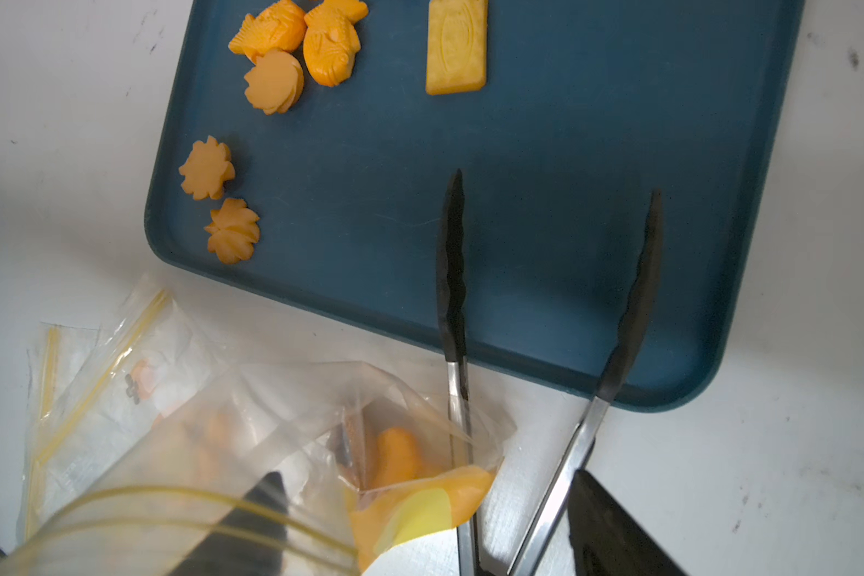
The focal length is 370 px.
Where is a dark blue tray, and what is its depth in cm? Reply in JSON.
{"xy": [598, 134], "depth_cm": 20.1}
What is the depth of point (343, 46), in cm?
23.3
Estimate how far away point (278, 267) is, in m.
0.252
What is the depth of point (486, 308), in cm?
21.1
